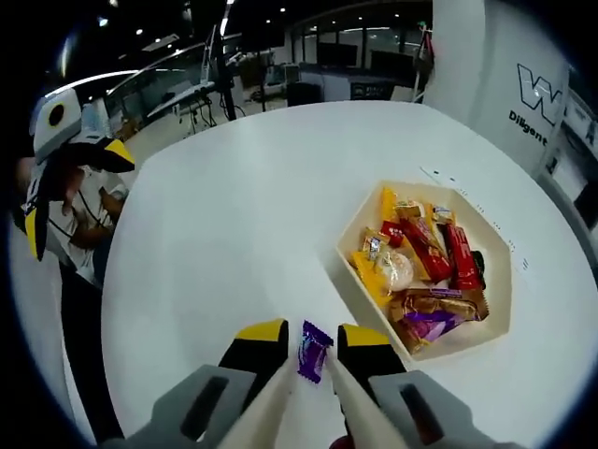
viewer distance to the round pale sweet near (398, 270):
14.8 cm.
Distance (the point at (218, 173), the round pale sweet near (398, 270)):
30.9 cm.
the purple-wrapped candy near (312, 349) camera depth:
11.7 cm.
